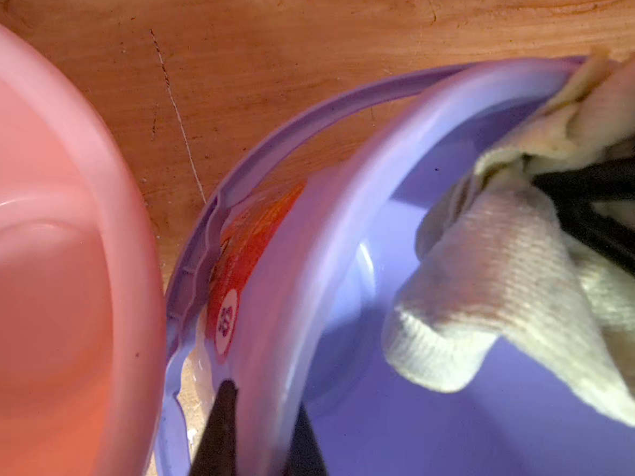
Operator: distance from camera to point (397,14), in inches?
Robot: 14.0 inches.
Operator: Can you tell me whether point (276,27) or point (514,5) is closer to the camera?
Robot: Point (276,27).
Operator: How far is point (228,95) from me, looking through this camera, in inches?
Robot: 11.6 inches.
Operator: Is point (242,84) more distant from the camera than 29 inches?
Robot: No.
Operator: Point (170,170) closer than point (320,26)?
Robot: Yes.
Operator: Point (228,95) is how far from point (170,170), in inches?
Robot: 3.1 inches.
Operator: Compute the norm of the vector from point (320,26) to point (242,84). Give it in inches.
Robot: 3.8 inches.
